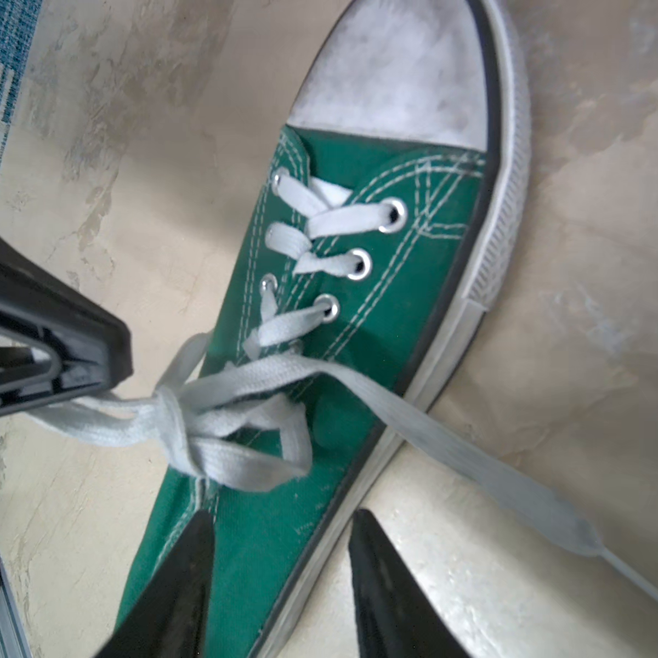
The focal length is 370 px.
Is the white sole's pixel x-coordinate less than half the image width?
No.
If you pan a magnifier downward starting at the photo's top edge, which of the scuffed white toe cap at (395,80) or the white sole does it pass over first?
The scuffed white toe cap.
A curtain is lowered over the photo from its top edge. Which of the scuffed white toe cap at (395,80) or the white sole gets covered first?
The scuffed white toe cap.
